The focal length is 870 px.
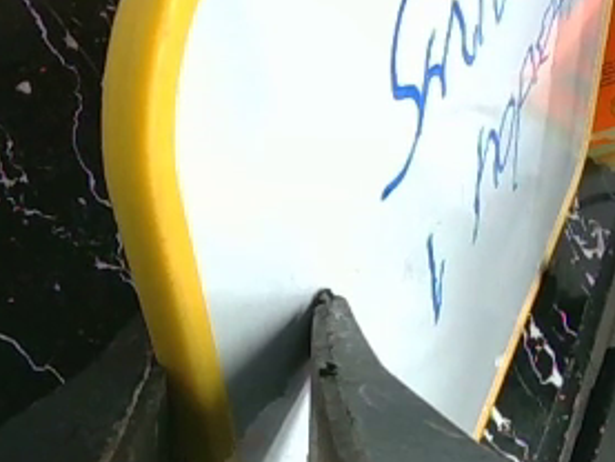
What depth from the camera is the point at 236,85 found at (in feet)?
0.33

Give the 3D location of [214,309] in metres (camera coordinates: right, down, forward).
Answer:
(-0.012, 0.010, 0.107)

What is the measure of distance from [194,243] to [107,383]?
20 mm

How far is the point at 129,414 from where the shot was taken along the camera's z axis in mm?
93

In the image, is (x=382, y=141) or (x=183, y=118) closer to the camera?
(x=183, y=118)

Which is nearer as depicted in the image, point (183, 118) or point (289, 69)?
point (183, 118)

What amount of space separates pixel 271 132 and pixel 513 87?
157mm

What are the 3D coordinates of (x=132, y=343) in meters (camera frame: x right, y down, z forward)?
(-0.024, 0.015, 0.115)

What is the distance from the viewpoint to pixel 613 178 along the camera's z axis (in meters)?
0.59

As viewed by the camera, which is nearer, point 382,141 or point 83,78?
point 382,141

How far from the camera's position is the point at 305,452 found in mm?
151

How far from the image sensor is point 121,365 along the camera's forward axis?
0.352ft

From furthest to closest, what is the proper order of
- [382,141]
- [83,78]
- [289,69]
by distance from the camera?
[83,78] → [382,141] → [289,69]

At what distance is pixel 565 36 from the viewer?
0.31m

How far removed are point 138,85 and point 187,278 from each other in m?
0.03

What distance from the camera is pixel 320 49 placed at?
0.12 meters

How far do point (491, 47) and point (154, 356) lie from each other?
141 millimetres

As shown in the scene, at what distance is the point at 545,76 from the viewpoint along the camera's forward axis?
11.52 inches

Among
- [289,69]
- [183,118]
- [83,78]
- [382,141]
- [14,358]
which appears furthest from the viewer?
[83,78]

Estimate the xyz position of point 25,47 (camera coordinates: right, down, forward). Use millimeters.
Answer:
(-90, -58, 268)

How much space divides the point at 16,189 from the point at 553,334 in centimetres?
32.4

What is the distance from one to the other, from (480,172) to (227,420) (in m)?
0.14

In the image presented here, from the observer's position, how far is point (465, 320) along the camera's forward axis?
10.57 inches
